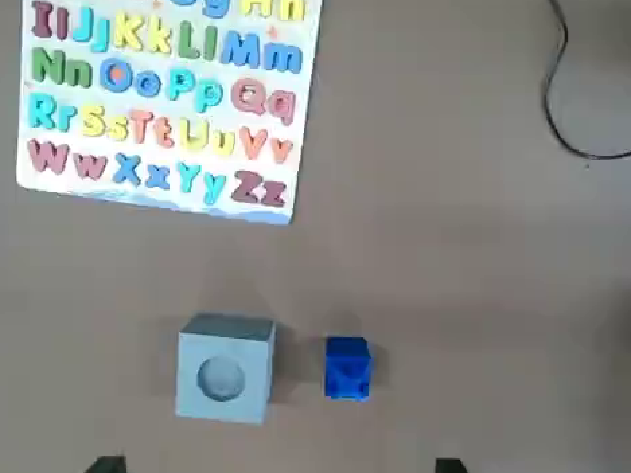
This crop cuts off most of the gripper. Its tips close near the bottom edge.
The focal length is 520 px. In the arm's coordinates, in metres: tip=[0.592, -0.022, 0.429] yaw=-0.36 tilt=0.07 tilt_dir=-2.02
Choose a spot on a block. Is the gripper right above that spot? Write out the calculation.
Block: at (224, 350)
Where the gripper would land: (313, 265)
Gap right in the picture ≈ -0.088 m
Gap up in the picture ≈ -0.075 m
Picture right, in the arm's axes = (cos(yaw), sin(yaw)) = (cos(-0.36), sin(-0.36)) = (0.936, -0.352)
Picture up, in the arm's axes = (-sin(yaw), cos(yaw)) = (0.352, 0.936)
Move = gap right · picture right + gap up · picture up = -0.088 · (0.936, -0.352) + (-0.075) · (0.352, 0.936) = (-0.109, -0.039) m
New position = tip + move = (0.592, -0.022) + (-0.109, -0.039) = (0.483, -0.061) m
Length of the move = √((-0.109)² + (-0.039)²) = 0.116 m
Lined up (within 0.02 m)? 0.116 ≥ 0.02, so no
